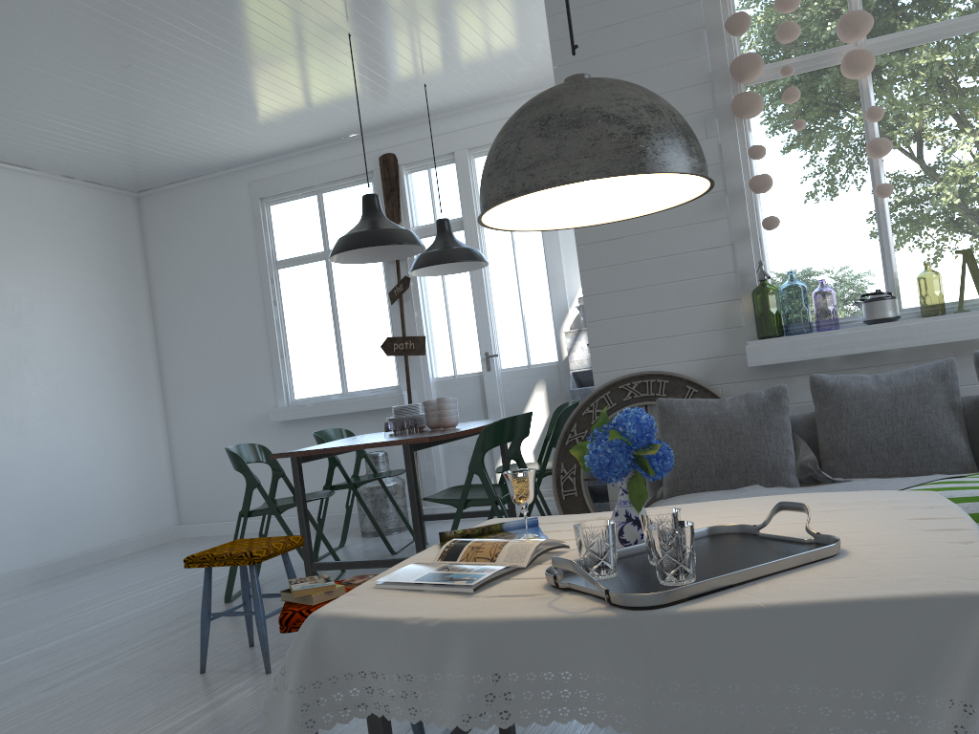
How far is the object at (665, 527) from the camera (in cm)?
190.6
